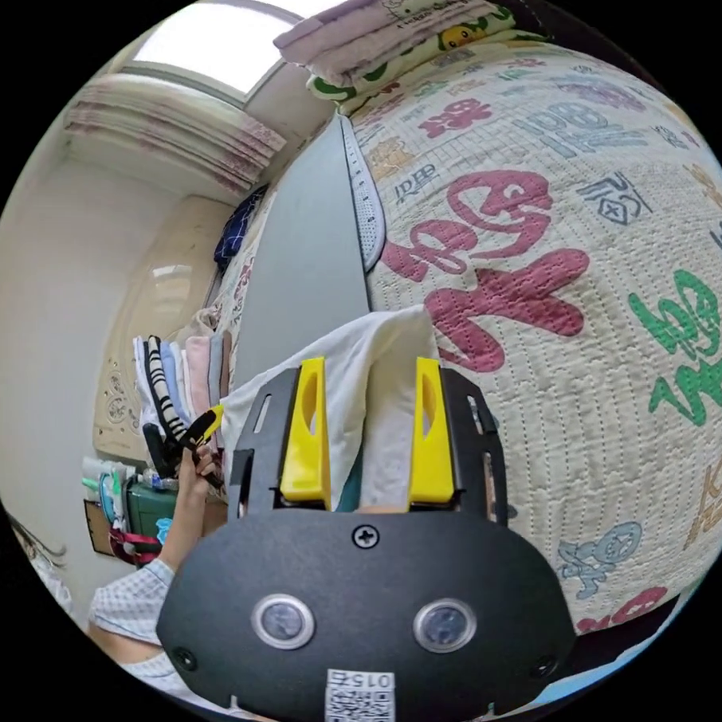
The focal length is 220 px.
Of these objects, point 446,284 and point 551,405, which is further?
point 446,284

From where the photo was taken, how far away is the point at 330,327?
302 mm

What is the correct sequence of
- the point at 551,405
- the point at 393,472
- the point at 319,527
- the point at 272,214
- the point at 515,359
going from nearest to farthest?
1. the point at 319,527
2. the point at 551,405
3. the point at 515,359
4. the point at 393,472
5. the point at 272,214

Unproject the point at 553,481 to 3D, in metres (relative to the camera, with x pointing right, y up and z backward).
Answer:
(0.143, -0.090, -0.114)

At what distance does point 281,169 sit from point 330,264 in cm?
179.6

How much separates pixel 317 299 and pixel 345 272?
2.59 inches

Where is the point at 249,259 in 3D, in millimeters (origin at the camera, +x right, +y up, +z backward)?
(-515, 467, -904)

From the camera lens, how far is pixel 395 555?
0.040 meters

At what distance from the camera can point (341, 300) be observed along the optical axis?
0.997 feet

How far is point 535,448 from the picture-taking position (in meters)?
0.132

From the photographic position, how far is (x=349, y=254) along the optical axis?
1.051ft

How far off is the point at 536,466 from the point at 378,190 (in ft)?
1.518

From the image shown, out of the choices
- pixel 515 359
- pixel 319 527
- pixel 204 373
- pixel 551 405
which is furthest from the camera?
pixel 204 373

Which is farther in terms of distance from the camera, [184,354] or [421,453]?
[184,354]

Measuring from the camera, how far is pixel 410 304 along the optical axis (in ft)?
0.817

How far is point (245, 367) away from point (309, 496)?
0.533 m

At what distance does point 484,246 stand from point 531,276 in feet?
0.201

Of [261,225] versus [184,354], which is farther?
[261,225]

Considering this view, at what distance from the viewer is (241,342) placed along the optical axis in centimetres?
59.6

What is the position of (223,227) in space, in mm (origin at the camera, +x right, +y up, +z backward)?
(-1241, 1193, -1590)

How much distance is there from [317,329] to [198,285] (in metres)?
1.675

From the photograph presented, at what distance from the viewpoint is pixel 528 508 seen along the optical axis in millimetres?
120

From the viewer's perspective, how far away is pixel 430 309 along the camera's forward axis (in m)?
0.229
